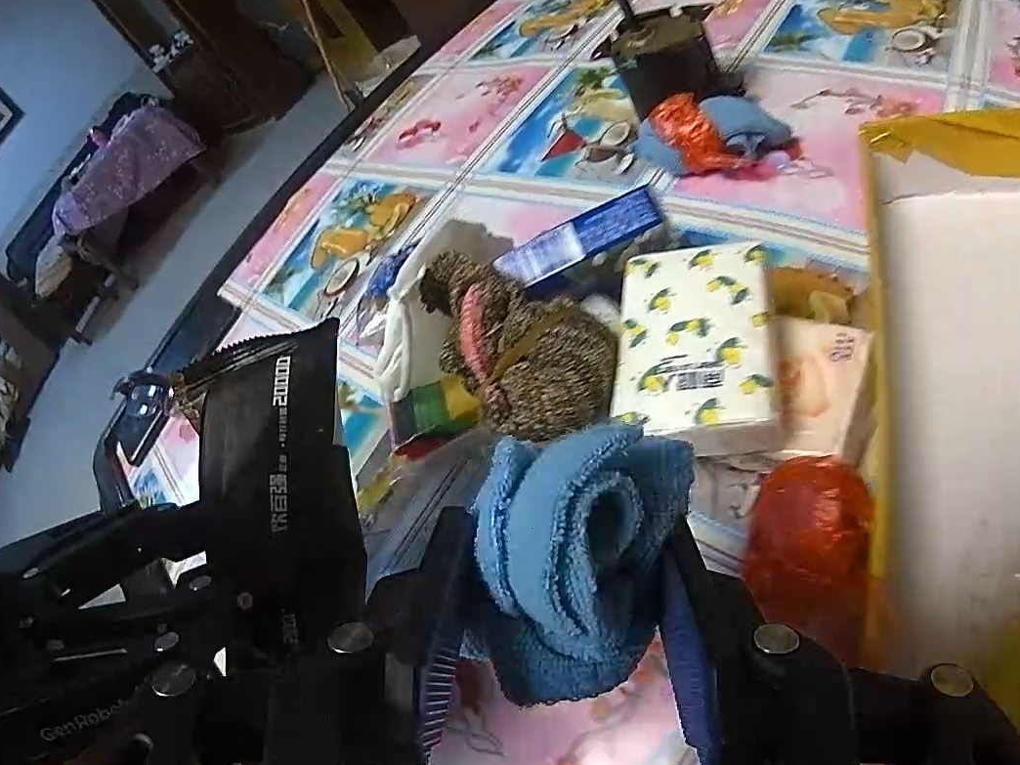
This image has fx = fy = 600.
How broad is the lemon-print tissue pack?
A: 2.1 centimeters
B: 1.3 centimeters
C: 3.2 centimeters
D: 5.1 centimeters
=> D
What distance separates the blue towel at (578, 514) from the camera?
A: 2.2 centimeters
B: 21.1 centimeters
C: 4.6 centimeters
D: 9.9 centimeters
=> D
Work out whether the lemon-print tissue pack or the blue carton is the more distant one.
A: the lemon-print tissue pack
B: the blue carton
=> B
